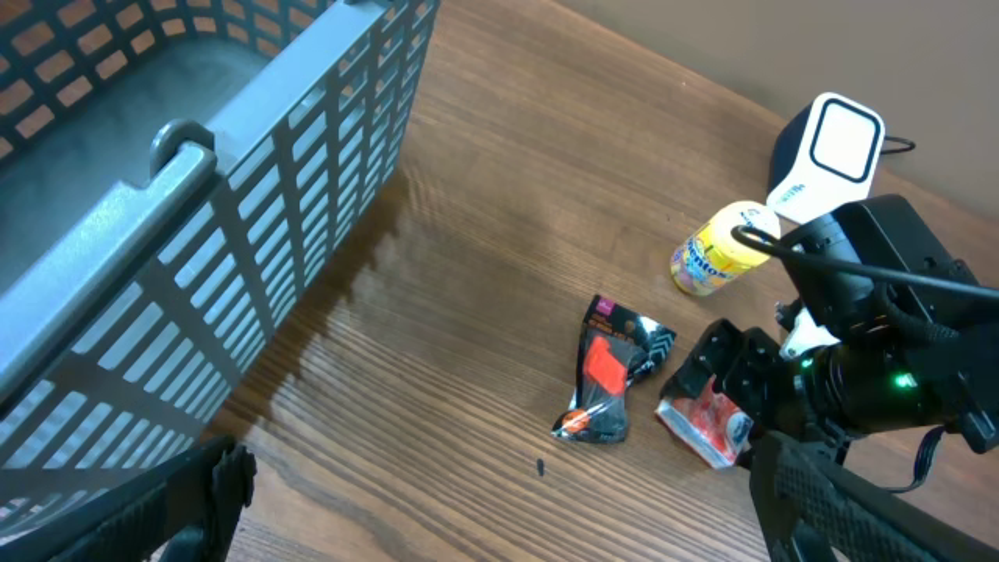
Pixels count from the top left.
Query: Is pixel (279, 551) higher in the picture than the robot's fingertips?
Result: no
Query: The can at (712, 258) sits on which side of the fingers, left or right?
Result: right
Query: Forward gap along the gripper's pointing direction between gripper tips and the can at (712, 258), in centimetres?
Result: 34.3
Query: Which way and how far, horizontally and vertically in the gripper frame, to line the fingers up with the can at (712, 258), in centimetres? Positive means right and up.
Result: [18.9, -10.7]
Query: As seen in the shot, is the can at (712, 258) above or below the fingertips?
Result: above
